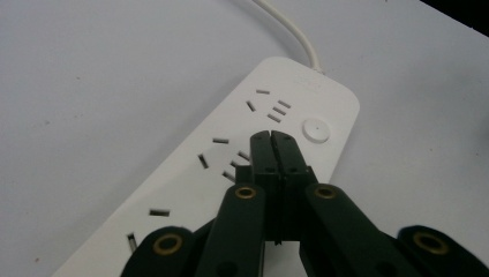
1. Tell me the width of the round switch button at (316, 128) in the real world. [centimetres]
About 1.4 cm
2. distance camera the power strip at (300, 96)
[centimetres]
About 14.3 cm
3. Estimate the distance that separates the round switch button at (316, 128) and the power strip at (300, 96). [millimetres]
About 24 mm
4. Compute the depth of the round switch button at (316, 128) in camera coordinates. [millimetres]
About 129 mm
